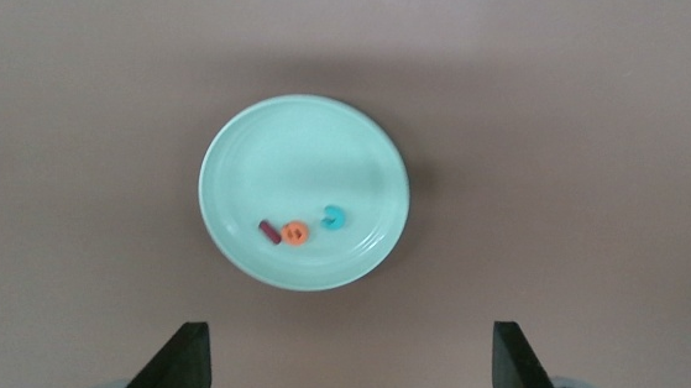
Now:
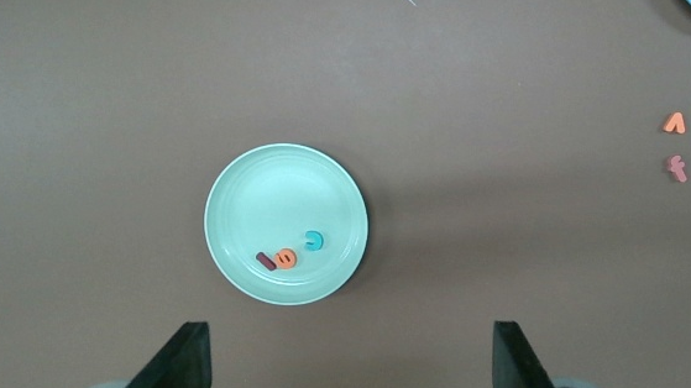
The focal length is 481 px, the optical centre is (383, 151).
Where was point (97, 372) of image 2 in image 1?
[44, 322]
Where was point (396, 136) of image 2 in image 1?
[459, 109]
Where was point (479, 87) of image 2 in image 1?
[577, 67]
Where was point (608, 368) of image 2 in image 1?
out of view
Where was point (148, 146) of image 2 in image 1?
[130, 65]
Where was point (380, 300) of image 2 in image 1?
[397, 293]
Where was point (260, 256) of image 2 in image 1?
[263, 225]
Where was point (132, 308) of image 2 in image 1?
[94, 259]
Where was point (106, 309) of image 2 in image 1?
[60, 256]
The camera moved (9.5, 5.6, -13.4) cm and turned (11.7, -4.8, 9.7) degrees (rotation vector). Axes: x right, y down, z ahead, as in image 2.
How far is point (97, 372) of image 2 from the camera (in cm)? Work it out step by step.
Same point in image 1: (44, 322)
Lens distortion: small
Corrected for the turn = (44, 322) rotated by (-11.7, 4.8, -9.7) degrees = (111, 487)
Parallax in y = 487 − 372 = 115 px
Pixels from centre = 487 − 151 = 336 px
Depth = (focal length × move down − pixels from centre × move ahead) / parallax = (481 × 5.6 − 336 × (-13.4)) / 115 = (2693.6 − (-4502.4)) / 115 = 7196 / 115 = 62.6 cm
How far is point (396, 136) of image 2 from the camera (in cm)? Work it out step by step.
Same point in image 1: (459, 109)
Lens distortion: small
Corrected for the turn = (459, 109) rotated by (-11.7, 4.8, -9.7) degrees = (501, 191)
Parallax in x = 501 − 396 = 105 px
Pixels from centre = 501 − 383 = 118 px
Depth = (focal length × move right − pixels from centre × move ahead) / parallax = (481 × 9.5 − 118 × (-13.4)) / 105 = (4569.5 − (-1581.2)) / 105 = 6150.7 / 105 = 58.6 cm
